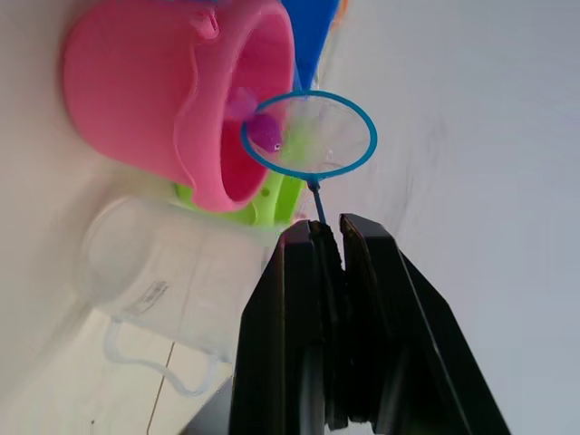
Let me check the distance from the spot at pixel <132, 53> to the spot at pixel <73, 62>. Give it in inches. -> 1.3 inches
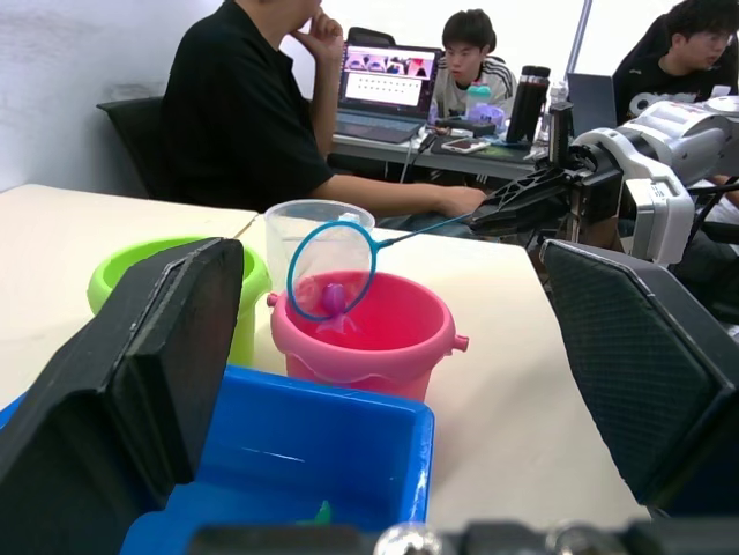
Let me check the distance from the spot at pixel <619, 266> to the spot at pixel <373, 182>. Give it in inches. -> 33.0 inches
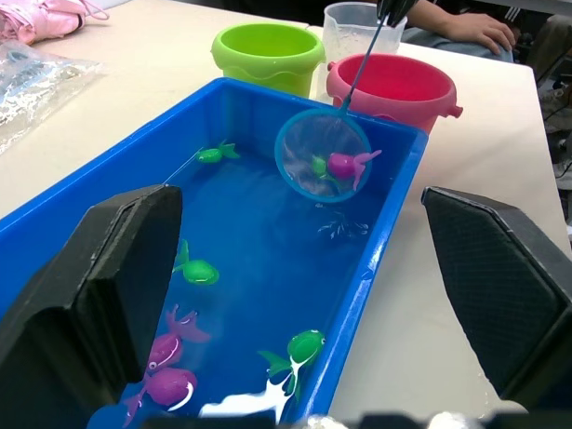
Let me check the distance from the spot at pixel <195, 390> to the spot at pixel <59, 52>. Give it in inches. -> 23.9 inches
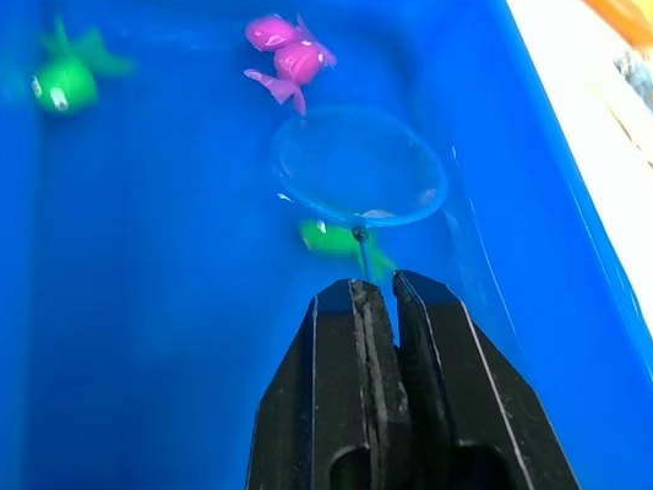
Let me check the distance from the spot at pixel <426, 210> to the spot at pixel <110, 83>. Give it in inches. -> 4.8 inches
